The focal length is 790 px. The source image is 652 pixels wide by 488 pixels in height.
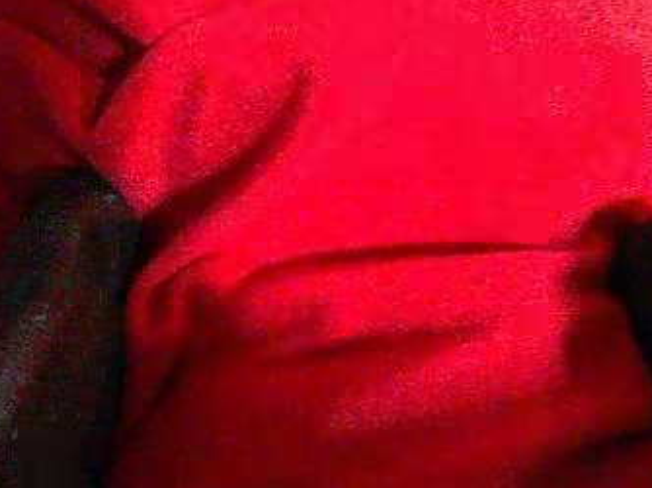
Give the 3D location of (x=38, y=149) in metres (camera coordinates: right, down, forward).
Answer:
(-0.033, -0.011, 0.089)

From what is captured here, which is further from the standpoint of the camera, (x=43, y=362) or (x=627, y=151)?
(x=627, y=151)

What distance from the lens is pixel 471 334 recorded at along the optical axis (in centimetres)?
8.4

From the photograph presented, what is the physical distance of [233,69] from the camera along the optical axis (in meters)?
0.083

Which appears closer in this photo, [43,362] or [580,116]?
[43,362]

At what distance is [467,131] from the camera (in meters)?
0.090

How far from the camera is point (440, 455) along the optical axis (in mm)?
77

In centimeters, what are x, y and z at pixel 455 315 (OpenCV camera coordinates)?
(1.4, 0.8, 8.5)

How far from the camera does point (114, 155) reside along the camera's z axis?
85 mm

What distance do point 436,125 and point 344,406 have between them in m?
0.033

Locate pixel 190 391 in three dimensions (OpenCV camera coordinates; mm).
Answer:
(-15, 16, 86)

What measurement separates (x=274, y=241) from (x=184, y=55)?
0.87 inches

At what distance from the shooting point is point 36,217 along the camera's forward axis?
0.082 meters

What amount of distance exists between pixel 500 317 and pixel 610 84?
3.2 cm

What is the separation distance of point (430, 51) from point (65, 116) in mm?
42

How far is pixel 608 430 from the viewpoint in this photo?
8.4 cm

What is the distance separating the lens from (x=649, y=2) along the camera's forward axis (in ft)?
0.329

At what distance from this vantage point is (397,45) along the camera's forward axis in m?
0.088

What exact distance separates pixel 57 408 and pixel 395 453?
0.103ft

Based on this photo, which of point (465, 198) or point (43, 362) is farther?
point (465, 198)
